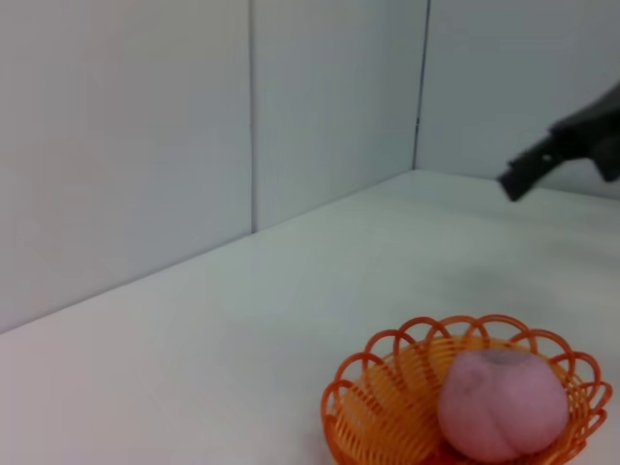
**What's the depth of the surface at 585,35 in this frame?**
Depth: 74.4 centimetres.

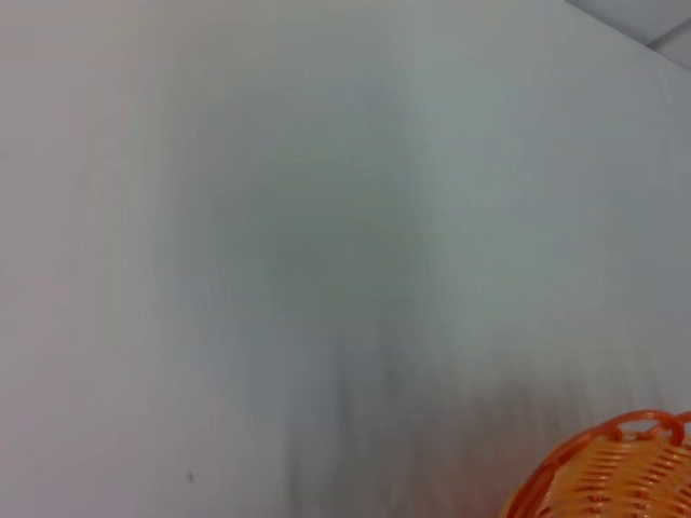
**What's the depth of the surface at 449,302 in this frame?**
Depth: 25.0 centimetres.

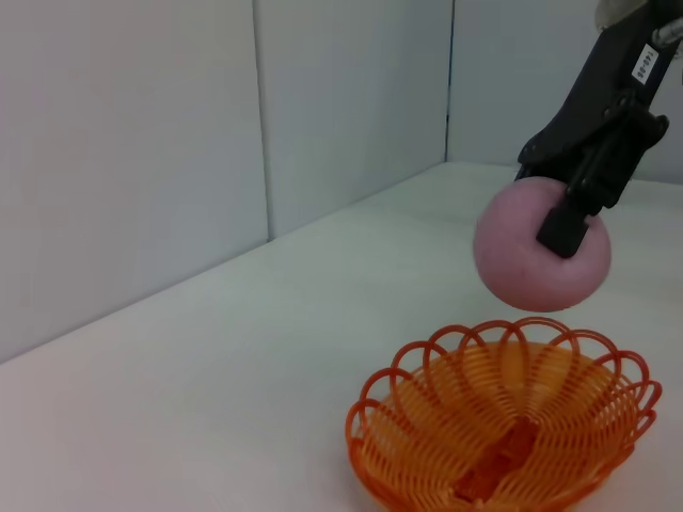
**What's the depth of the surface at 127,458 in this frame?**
Depth: 33.8 centimetres.

